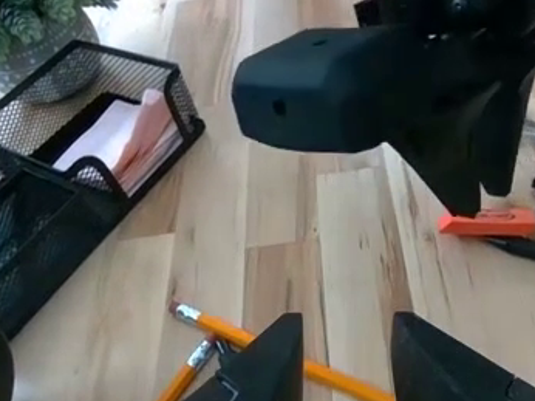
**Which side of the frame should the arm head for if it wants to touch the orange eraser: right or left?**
right

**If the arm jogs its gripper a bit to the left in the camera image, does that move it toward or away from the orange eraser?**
away from

